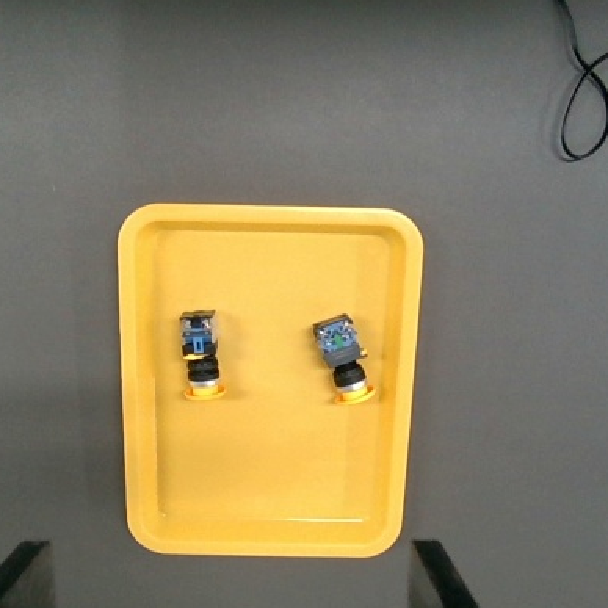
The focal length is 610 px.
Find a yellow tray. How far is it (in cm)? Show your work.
Position in the image: (271, 519)
Endpoints: (264, 554), (271, 207)
Apparent size = √((271 − 264)² + (554 − 207)²) = 347 px
Actual size ≈ 33.2 cm
Distance from the camera = focal length × actual size ÷ apparent size = 610 × 33.2 ÷ 347 = 58.4 cm
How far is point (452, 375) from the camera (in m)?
0.574
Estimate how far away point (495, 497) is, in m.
0.602
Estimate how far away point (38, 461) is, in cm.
60.2
